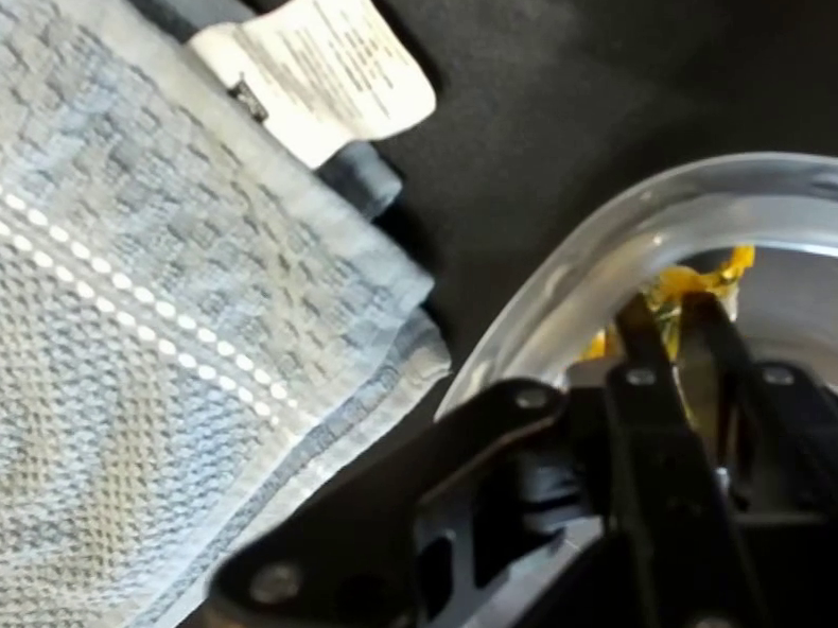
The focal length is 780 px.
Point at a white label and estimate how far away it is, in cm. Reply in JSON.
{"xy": [328, 69], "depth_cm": 16.2}
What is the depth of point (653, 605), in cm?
7.2
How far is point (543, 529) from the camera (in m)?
0.124
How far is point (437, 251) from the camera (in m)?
0.189
